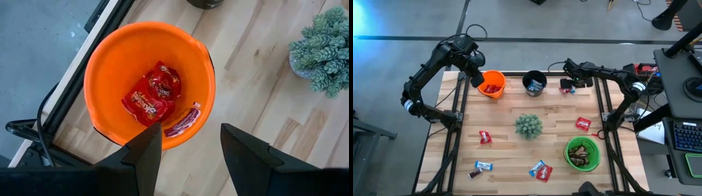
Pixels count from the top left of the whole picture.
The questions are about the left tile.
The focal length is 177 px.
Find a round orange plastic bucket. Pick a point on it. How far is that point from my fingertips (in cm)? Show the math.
Where the fingertips would meet: at (192, 130), depth ≈ 11.0 cm
Round orange plastic bucket: at (109, 60), depth ≈ 24.1 cm
Forward = object depth - fingertip depth = 24.1 - 11.0 = 13.1 cm
Right of the fingertips ≈ -10.1 cm
Down from the fingertips ≈ -7.3 cm
Total distance = sqrt(forward^2 + right^2 + down^2) = sqrt(13.1^2 + (-10.1)^2 + (-7.3)^2) = 18.1 cm
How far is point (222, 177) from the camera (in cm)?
36.9
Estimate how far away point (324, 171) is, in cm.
4.1
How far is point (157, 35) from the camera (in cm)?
24.2
